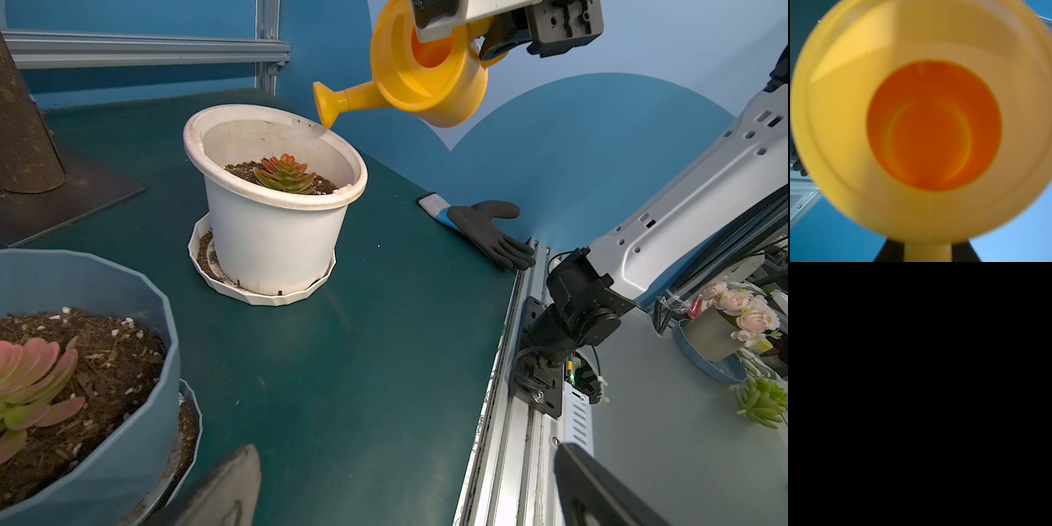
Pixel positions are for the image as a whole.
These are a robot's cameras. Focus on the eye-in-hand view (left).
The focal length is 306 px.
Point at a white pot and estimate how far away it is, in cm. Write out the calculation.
Pixel: (269, 243)
Edge pixels: (207, 213), (366, 165)
Span in pixels = √((366 - 207)² + (213 - 165)²) = 166 px
Physical span ≈ 15.8 cm
Depth = focal length × physical span / span in pixels = 306 × 15.8 / 166 = 29.1 cm
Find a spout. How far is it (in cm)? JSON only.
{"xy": [328, 105], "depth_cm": 32.7}
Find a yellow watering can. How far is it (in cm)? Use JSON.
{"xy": [430, 73], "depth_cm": 27.2}
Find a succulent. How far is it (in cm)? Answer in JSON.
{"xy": [283, 173], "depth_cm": 30.9}
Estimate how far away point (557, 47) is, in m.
0.240
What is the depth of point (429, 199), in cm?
62.3
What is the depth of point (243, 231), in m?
0.282
